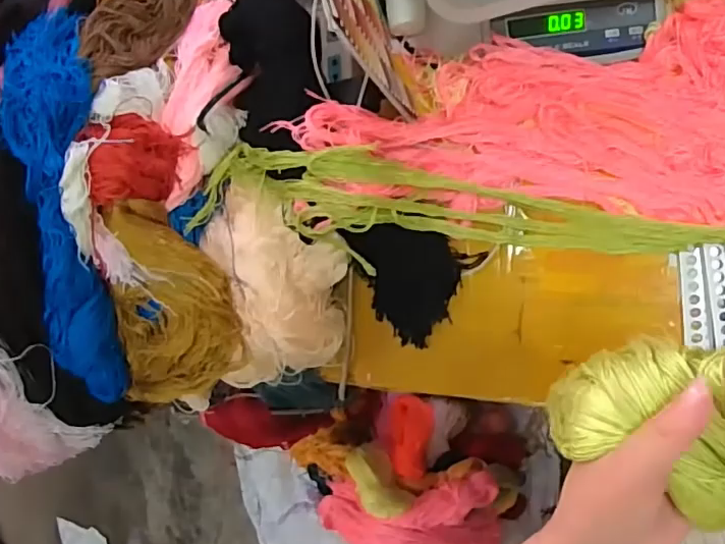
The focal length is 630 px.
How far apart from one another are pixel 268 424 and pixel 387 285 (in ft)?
1.498

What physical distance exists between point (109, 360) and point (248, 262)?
0.588 feet

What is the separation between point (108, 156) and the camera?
1.767 ft

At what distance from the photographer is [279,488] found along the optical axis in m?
1.385

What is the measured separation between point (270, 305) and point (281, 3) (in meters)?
0.286

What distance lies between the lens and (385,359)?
67.9 cm

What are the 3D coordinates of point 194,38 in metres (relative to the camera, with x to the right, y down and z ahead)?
(-0.195, -0.228, 0.618)

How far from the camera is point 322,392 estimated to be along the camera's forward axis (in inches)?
27.44

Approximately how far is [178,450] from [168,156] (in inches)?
43.56

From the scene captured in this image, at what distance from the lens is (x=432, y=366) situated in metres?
0.662

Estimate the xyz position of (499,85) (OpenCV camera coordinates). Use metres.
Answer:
(0.131, -0.186, 0.599)

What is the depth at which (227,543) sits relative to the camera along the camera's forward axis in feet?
4.780

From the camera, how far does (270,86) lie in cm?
59.6

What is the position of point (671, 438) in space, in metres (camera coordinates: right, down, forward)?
(0.110, 0.065, 0.207)

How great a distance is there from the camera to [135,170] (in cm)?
54.2

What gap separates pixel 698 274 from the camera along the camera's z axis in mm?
553
